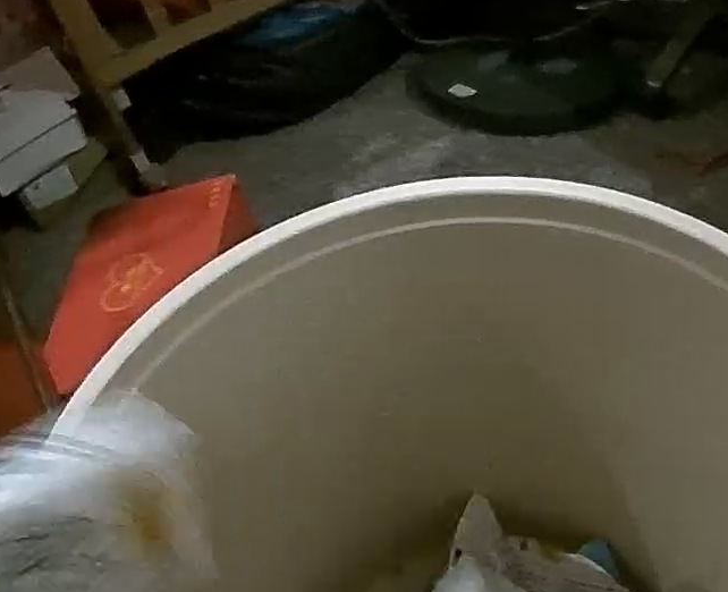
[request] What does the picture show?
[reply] A view into a large pale bin with some rubbish at the bottom, a crumpled clear plastic bag at its left edge, and a red box with a gold design on the floor behind it.
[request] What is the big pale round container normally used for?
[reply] Holding trash
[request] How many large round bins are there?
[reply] There is one large round bin.
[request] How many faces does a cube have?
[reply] A cube has six faces.
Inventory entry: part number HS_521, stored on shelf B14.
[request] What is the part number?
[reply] The part number is HS_521.
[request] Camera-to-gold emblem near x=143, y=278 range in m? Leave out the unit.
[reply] 0.772
